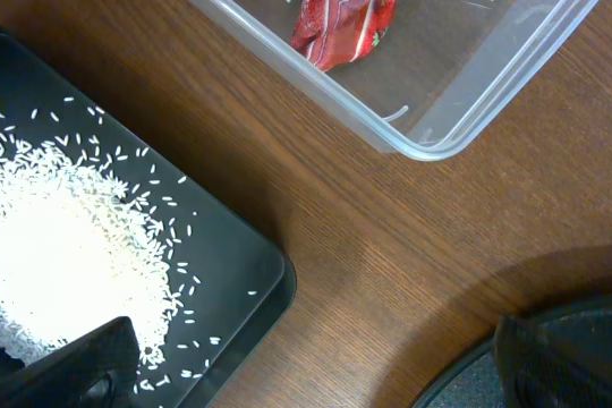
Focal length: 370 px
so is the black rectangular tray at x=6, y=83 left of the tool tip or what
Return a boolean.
True
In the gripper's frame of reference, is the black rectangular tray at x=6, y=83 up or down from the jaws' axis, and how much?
1.5 in up
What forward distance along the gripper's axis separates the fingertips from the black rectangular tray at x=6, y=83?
6.9 in
